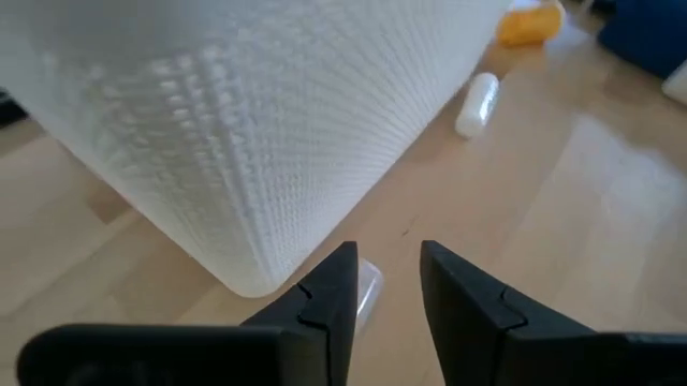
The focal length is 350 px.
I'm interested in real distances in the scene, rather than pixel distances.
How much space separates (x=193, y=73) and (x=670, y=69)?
1.805 ft

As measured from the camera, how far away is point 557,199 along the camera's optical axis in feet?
0.983

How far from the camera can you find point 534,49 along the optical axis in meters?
0.436

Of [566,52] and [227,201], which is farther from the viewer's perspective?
[566,52]

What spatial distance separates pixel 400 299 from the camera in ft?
0.778

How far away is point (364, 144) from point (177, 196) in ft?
0.351

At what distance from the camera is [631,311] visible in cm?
24.8

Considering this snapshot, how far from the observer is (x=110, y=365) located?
37 mm

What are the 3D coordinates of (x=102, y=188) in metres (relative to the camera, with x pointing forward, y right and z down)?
(0.263, -0.186, -0.006)

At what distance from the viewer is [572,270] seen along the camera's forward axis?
0.262 metres

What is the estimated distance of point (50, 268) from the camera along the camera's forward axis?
226mm

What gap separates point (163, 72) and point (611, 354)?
3.21 inches

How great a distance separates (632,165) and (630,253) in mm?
107

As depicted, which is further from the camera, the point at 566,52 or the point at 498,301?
the point at 566,52

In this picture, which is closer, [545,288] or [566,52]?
[545,288]

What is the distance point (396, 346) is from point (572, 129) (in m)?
0.294

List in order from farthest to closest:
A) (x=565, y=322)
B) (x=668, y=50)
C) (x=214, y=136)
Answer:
(x=668, y=50) > (x=214, y=136) > (x=565, y=322)

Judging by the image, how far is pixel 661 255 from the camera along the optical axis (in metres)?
0.277

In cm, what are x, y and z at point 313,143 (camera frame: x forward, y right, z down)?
(13.5, -1.2, -2.1)

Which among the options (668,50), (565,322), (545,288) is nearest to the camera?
(565,322)

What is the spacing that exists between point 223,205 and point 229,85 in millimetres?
49

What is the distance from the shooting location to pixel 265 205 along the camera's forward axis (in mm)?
134

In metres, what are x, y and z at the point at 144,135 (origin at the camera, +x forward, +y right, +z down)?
(0.082, -0.048, -0.014)
